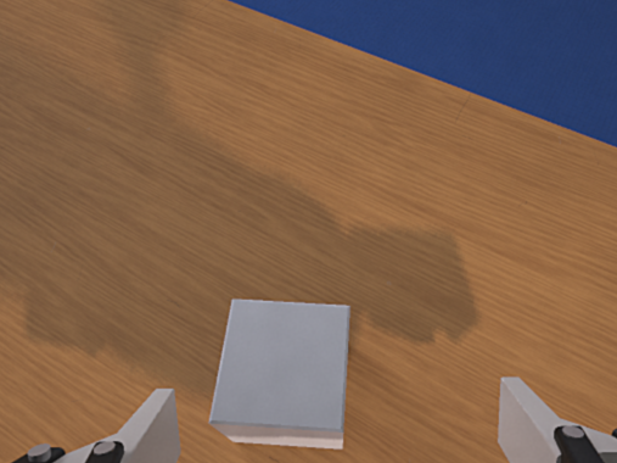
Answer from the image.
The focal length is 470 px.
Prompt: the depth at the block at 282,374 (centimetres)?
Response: 15.5

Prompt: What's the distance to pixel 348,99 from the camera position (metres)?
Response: 0.282

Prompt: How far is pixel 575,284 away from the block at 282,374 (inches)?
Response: 5.7

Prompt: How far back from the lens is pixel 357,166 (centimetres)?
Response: 25.5

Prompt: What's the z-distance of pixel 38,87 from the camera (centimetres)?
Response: 29.9

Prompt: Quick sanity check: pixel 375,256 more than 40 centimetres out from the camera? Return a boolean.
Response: False

